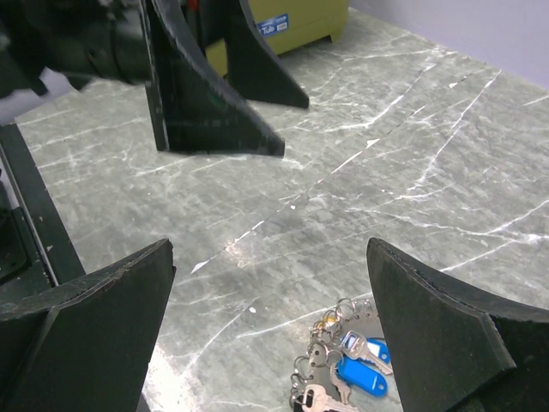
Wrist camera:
### Please report the distance between the lens and the blue key located at <353, 372>. Report lengths in m.
0.315 meters

### how big is the blue key located at <353, 372> lengthwise
Report lengths in m.
0.050 meters

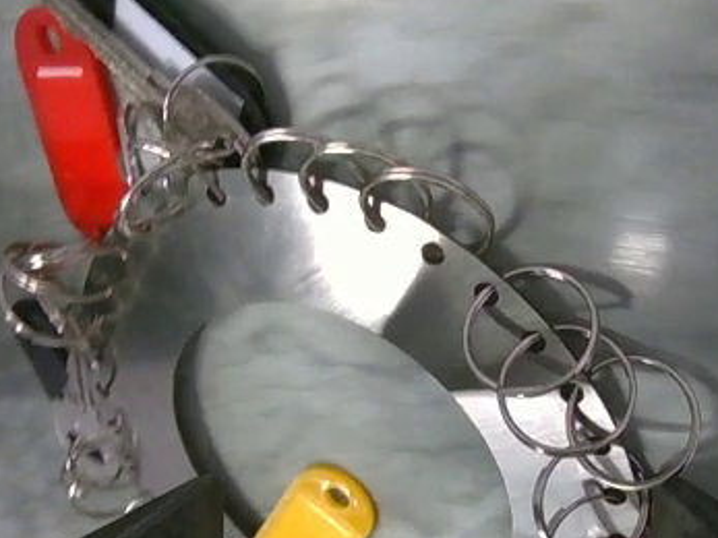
### Please report the distance between the lens and the yellow key. Report lengths in m.
0.193 meters

### how big is the red plastic key tag lengthwise
Report lengths in m.
0.042 meters

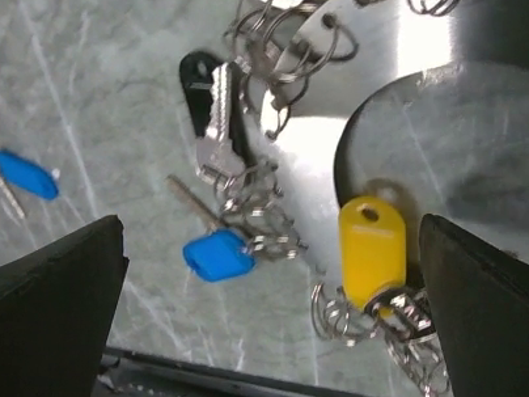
### Please report the distance between the lens and the yellow key. Report lengths in m.
0.163 meters

